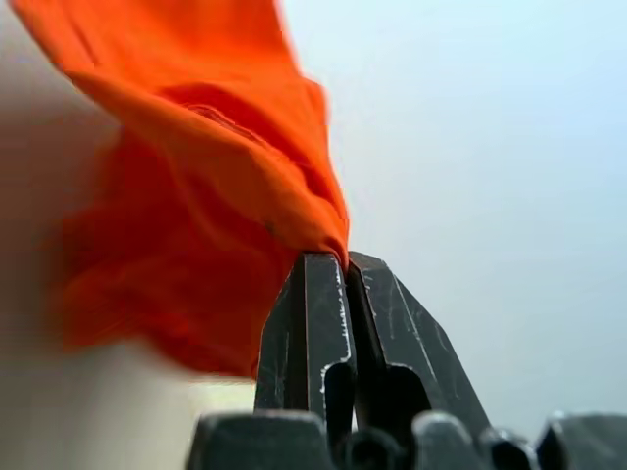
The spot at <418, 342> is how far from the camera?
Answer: It's 6.2 cm away.
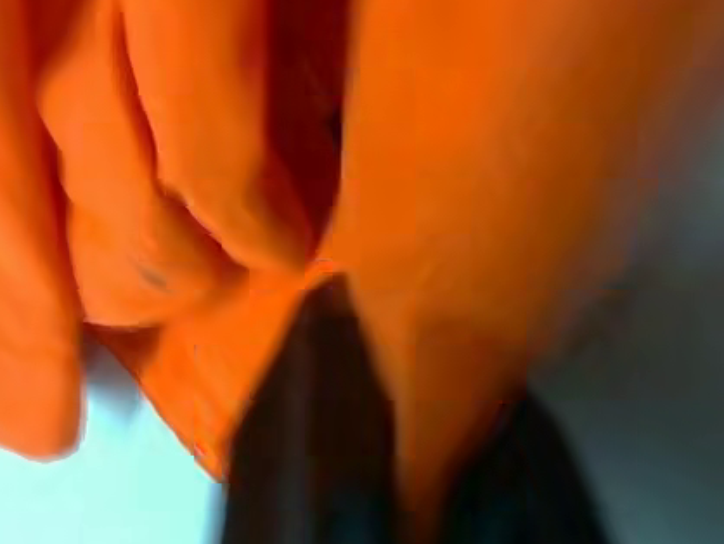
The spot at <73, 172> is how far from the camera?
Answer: It's 9.6 cm away.
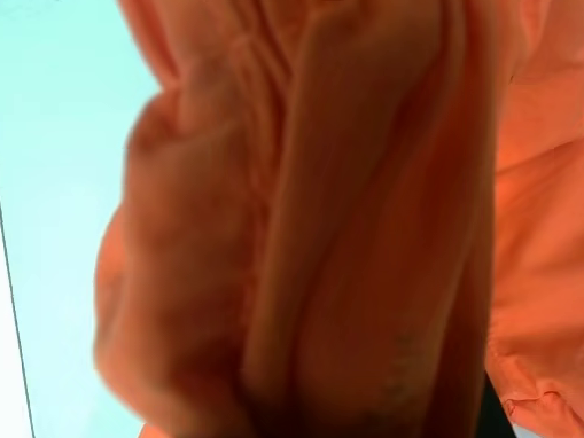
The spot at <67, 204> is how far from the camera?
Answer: It's 27.9 cm away.
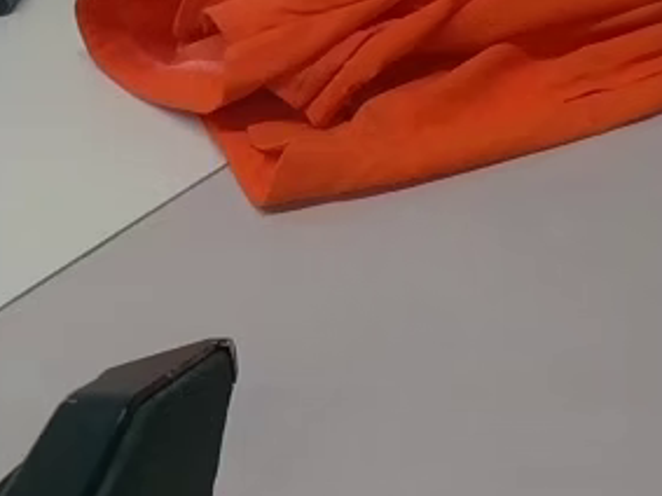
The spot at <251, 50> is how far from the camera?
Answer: It's 42.3 cm away.
